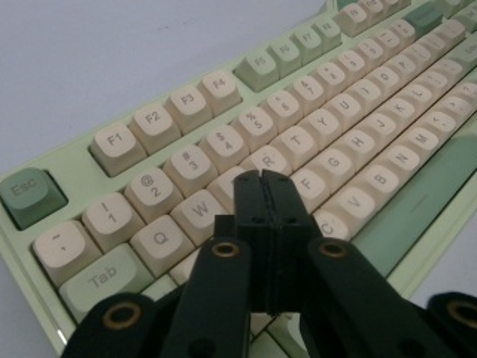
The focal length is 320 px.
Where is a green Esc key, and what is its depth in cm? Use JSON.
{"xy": [32, 197], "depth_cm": 11.8}
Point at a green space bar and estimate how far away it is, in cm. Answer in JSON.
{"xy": [385, 239], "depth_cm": 12.9}
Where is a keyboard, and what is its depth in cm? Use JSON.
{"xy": [380, 105], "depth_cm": 17.8}
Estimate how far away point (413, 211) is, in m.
0.136
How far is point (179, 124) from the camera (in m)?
0.149
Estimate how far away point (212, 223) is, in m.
0.125
